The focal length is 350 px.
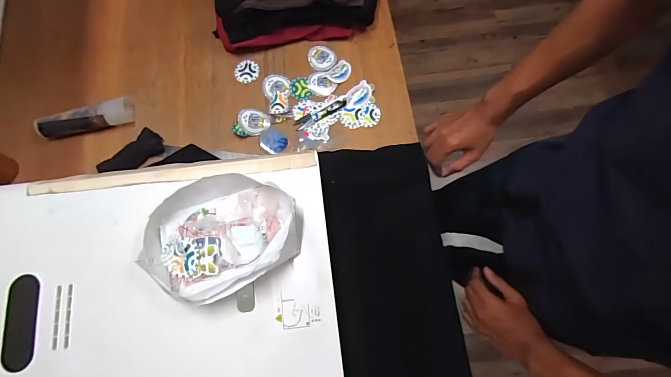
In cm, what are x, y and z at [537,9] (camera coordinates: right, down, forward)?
(101.7, -90.4, 174.6)

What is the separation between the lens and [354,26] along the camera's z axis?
2.451 feet

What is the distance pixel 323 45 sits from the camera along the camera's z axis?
0.758m

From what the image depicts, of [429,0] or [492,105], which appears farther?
[429,0]

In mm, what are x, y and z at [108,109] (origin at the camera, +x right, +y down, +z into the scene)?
(-456, -158, 696)

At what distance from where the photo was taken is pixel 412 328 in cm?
68.0

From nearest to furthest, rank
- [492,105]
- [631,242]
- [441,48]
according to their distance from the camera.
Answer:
[631,242]
[492,105]
[441,48]

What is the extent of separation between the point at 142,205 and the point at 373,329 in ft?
1.531

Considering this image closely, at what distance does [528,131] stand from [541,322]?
130.4 centimetres

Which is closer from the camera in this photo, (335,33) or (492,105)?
(492,105)

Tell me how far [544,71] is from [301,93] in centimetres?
44.6

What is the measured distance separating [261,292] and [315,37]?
0.554m

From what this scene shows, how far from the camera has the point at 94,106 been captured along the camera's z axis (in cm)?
68.6

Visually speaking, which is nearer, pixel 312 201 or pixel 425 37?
pixel 312 201

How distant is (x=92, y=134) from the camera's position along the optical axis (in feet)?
2.344

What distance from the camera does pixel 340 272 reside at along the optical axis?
0.729 metres

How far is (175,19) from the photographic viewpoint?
2.635ft

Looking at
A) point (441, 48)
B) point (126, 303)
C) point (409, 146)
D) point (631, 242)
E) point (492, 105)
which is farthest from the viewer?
point (441, 48)

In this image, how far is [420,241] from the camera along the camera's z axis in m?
0.759

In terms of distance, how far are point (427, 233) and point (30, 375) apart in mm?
690

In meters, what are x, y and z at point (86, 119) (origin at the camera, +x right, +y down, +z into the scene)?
(-0.496, -0.138, 0.692)

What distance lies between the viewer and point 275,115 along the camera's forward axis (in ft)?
2.349

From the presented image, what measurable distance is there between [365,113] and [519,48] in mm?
1342
